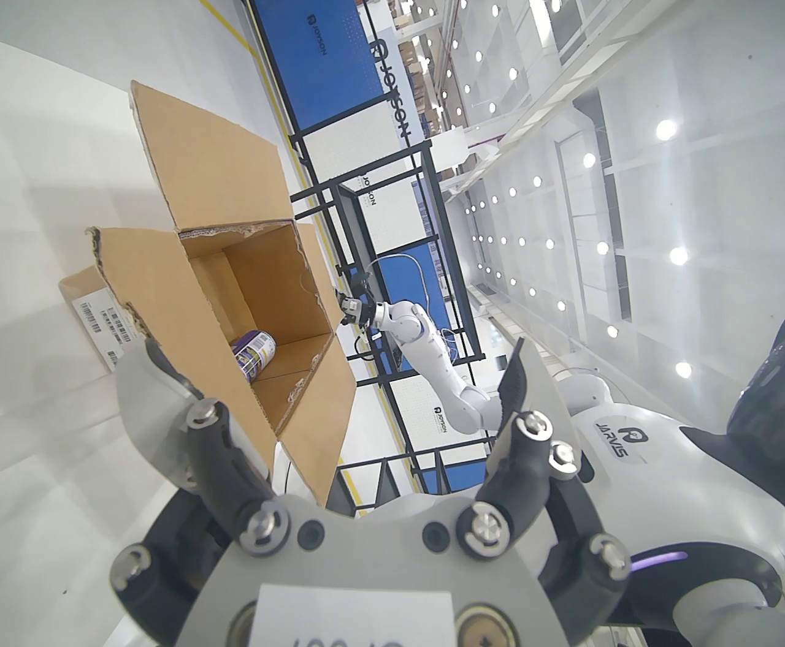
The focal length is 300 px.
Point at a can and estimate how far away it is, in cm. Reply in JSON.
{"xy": [252, 354], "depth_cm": 46.4}
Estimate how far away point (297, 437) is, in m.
0.357
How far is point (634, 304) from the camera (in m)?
4.246
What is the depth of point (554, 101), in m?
3.965
